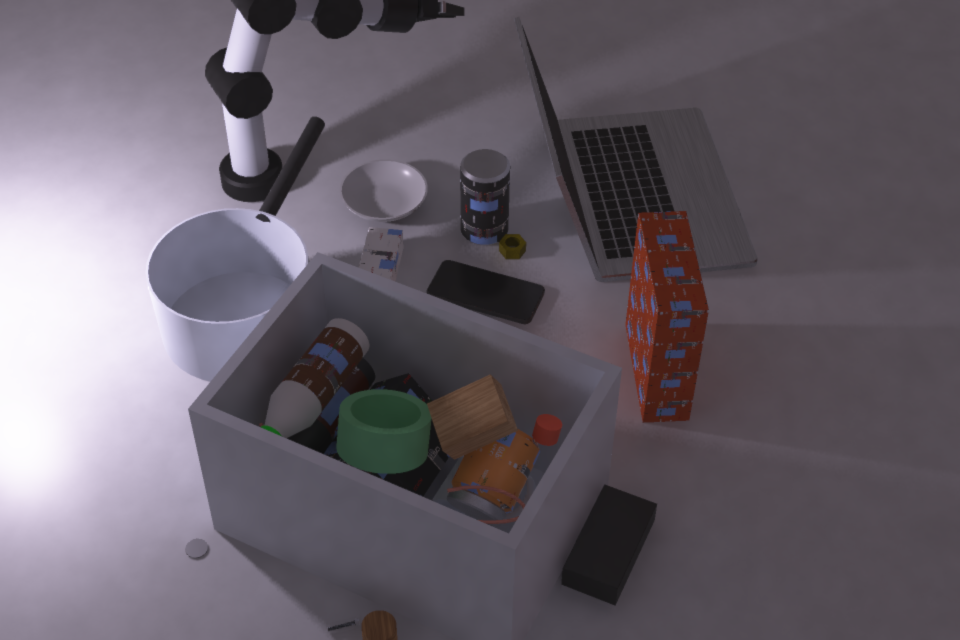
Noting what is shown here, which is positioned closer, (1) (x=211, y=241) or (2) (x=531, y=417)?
(2) (x=531, y=417)

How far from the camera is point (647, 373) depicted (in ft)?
5.817

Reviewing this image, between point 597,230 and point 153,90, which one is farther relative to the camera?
point 153,90

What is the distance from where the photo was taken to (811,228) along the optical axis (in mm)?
2060

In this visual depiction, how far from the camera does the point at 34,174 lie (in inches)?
83.57

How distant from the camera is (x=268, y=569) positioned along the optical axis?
168.1 cm

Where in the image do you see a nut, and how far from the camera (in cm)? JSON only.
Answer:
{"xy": [512, 242], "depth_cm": 202.8}

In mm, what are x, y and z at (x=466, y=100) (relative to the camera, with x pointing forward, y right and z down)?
(2241, -20, -330)

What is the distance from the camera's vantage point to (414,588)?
158.9cm

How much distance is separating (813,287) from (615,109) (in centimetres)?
43.8

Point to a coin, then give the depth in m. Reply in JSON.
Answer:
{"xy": [196, 548], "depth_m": 1.697}

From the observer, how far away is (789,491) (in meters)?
1.759

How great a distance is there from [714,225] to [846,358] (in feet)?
0.893

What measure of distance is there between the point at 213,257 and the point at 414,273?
266mm

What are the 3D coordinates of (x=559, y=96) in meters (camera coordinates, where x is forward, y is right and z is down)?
(2.249, 0.120, -0.337)

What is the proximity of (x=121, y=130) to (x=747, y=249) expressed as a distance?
92.2 cm

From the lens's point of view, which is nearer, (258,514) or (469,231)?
(258,514)

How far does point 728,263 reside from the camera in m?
1.996

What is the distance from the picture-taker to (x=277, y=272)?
197.4 centimetres
